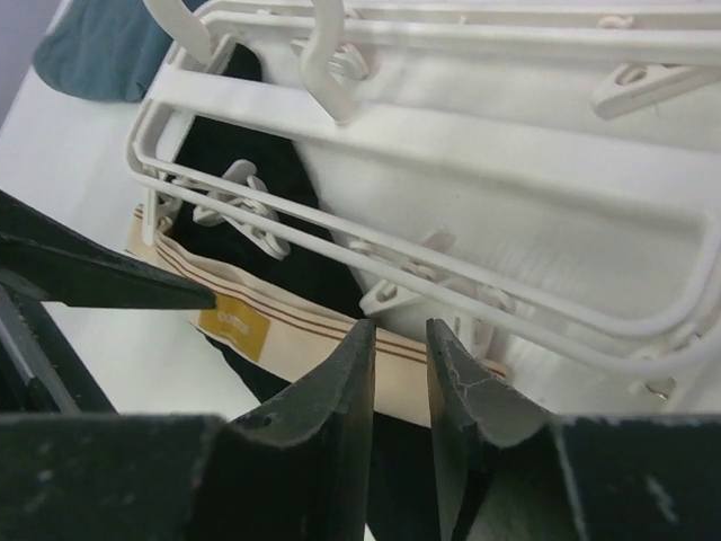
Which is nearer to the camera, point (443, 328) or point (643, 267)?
point (443, 328)

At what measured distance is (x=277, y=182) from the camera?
11.53 inches

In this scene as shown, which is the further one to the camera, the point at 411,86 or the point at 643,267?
the point at 411,86

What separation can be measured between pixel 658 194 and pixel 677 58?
0.072 meters

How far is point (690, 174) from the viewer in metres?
0.152

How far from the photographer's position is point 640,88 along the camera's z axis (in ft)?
0.634

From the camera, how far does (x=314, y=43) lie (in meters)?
0.201

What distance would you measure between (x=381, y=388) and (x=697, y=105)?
17.3 cm

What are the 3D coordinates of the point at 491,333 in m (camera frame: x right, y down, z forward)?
(0.057, 0.027, 0.206)

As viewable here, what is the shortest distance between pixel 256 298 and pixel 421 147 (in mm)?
116

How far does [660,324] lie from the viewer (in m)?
0.147

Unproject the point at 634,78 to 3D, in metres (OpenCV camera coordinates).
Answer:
(0.116, -0.081, 0.195)

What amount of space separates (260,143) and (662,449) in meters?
0.303

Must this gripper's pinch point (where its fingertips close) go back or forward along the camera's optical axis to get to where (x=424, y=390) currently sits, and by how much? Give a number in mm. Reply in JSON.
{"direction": "forward", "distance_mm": 56}

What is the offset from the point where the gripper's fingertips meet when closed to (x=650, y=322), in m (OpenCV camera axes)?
(0.082, 0.000, 0.001)

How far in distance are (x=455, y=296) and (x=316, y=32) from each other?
121mm

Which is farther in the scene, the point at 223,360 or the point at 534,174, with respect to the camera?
the point at 223,360

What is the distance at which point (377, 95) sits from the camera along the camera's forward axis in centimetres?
27.4

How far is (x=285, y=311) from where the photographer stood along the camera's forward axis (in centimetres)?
24.6

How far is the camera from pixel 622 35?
196mm

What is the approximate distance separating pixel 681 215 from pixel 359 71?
19.6 cm

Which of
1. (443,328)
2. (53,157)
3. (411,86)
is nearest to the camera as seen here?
(443,328)

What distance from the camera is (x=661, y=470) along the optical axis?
0.099ft

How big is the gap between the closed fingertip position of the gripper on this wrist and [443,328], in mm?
16

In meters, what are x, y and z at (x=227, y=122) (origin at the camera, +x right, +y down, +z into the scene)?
(-0.079, -0.089, 0.301)

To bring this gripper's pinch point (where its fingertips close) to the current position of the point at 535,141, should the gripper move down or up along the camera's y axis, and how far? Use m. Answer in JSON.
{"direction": "up", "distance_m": 0.067}

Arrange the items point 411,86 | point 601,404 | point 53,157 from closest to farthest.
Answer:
1. point 601,404
2. point 411,86
3. point 53,157
